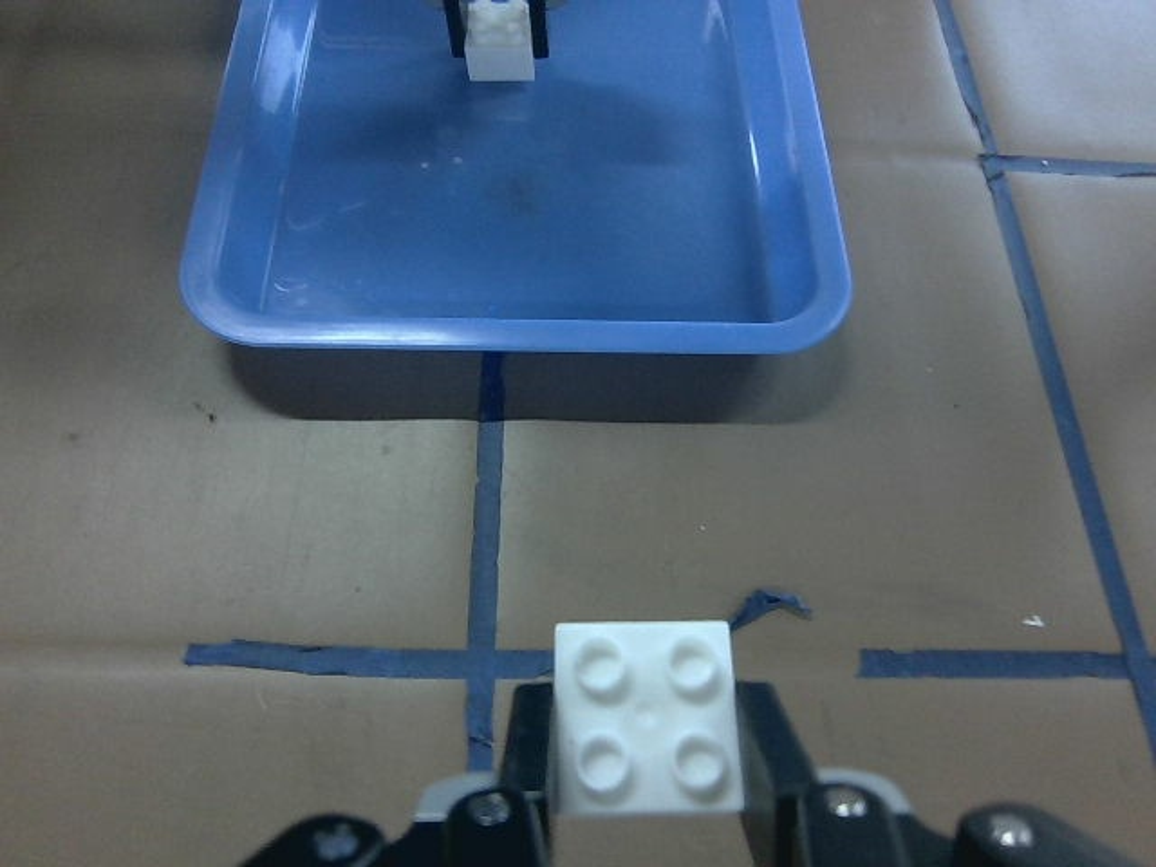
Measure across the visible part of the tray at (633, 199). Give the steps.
Actual size ≈ 25.9 cm
Edges: (203, 177), (829, 177)
Size in the image = 829 - 203 = 626 px
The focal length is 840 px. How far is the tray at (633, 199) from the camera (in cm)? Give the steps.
Distance = focal length * actual size / size in the image = 840 * 25.9 / 626 = 34.8 cm
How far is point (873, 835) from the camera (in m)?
0.106
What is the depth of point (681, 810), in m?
0.139
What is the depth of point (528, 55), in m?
0.397
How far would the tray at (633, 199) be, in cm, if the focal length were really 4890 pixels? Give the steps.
Distance = focal length * actual size / size in the image = 4890 * 25.9 / 626 = 202.3 cm
